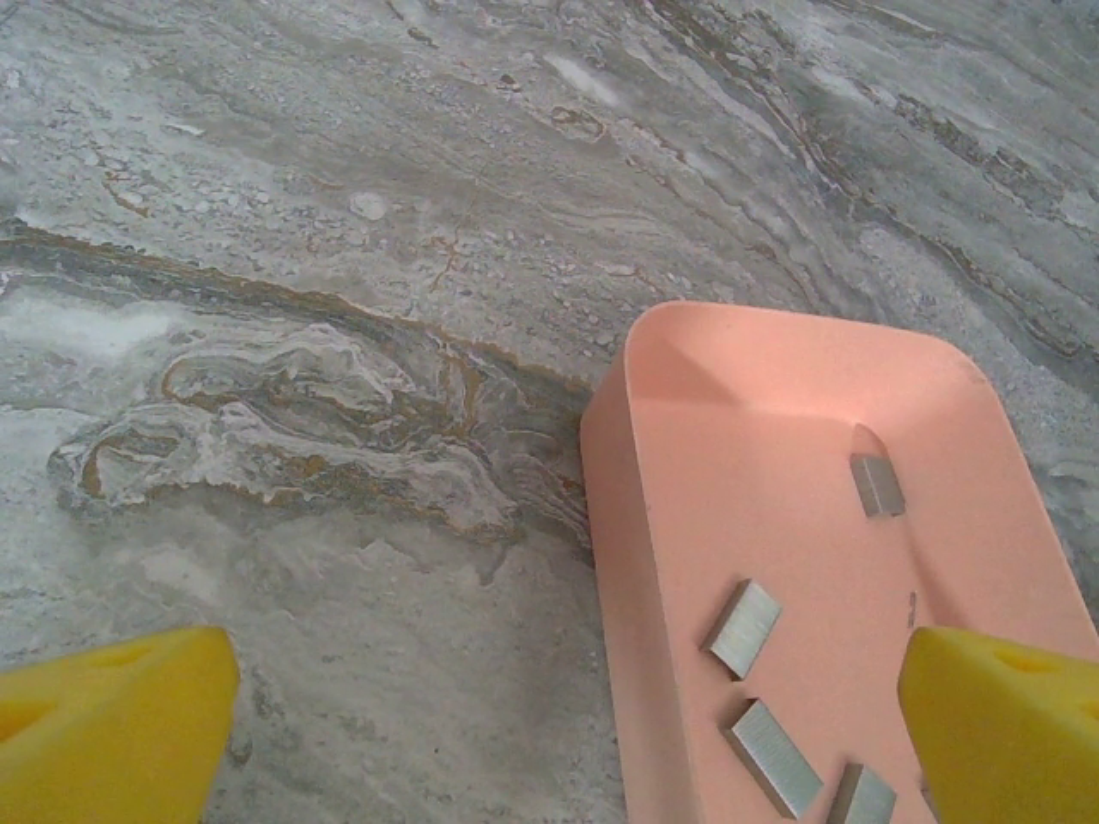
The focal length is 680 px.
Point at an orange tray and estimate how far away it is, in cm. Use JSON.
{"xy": [730, 412], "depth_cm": 21.7}
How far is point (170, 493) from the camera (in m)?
0.151
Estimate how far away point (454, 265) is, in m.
0.205
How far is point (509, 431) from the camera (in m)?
0.188
